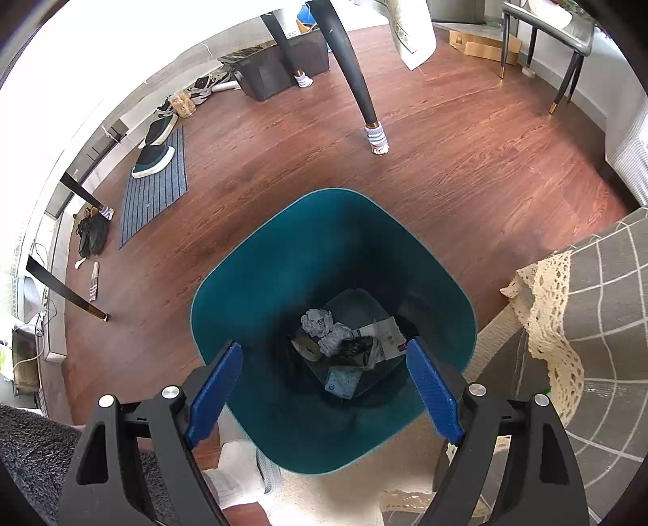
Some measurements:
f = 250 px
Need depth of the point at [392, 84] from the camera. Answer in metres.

0.709 metres from the camera.

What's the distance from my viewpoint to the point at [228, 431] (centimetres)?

It's 37.8 centimetres away.

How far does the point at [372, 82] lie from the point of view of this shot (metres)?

Roughly 0.734 metres from the viewpoint.

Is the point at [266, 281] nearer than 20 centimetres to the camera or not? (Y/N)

N

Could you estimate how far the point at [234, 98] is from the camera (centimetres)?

It's 89.8 centimetres away.

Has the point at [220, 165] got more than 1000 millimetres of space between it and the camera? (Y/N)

N

